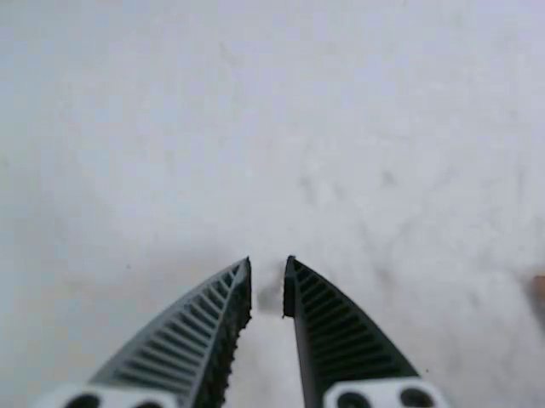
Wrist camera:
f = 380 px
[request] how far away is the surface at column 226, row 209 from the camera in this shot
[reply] About 171 millimetres.
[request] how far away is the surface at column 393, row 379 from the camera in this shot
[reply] About 79 millimetres.
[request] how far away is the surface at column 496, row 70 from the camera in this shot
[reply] About 167 millimetres.
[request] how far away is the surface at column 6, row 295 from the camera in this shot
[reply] About 177 millimetres.
